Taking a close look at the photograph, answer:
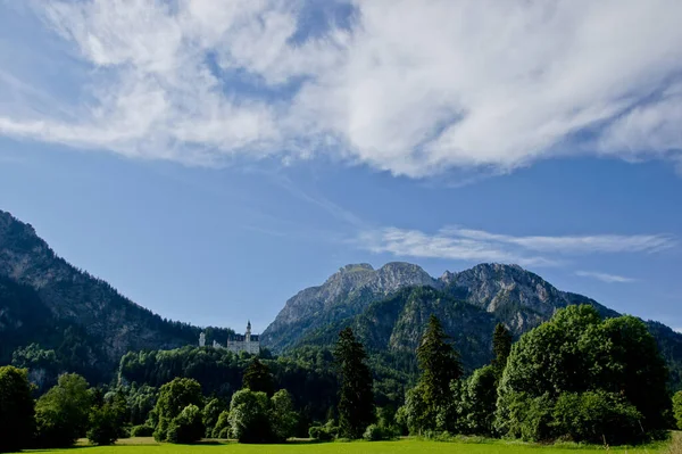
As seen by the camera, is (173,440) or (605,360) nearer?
(605,360)

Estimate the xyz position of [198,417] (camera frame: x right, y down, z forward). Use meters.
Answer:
(-22.75, 30.27, 77.94)

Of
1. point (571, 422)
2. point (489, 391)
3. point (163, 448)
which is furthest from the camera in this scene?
point (489, 391)

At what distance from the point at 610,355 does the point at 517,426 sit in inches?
468

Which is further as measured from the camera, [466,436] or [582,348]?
[466,436]

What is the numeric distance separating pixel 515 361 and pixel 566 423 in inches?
364

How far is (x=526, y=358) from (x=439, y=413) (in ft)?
74.6

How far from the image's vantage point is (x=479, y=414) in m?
65.9

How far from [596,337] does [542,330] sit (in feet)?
16.8

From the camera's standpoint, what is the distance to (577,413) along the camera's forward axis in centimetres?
4503

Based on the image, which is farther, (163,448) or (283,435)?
(283,435)

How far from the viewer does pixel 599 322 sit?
2078 inches

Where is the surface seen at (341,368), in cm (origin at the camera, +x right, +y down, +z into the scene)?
(9, 2260, 7838)

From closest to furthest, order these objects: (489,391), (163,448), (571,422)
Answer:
1. (571,422)
2. (163,448)
3. (489,391)

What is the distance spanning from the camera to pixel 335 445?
55.8 meters

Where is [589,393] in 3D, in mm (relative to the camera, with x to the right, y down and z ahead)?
(23564, 15746, 46375)

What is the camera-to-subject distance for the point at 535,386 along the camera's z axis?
51.7m

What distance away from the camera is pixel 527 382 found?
2063 inches

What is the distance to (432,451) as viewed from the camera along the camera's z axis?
43.2m

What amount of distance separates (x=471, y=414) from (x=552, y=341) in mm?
20335

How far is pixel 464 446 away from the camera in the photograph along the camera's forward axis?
4994 cm

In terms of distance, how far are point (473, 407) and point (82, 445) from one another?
5438 centimetres

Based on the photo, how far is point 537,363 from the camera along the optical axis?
51.0m
